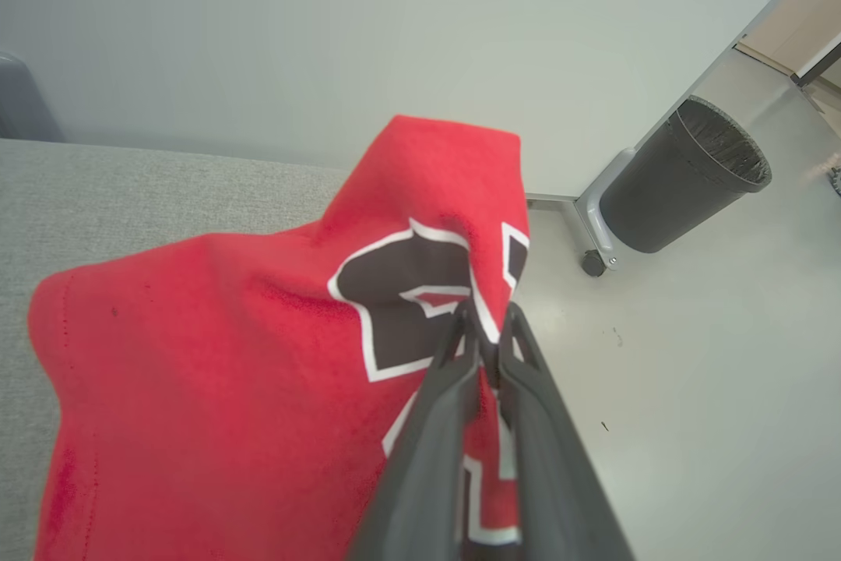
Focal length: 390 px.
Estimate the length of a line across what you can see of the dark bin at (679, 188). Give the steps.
Real span ≈ 40.6 cm
Edges: (625, 243), (741, 127)
Apparent span = √((741 − 625)² + (243 − 127)²) = 164 px
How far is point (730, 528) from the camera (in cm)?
76.3
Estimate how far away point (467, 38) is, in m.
0.508
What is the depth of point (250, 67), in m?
0.467
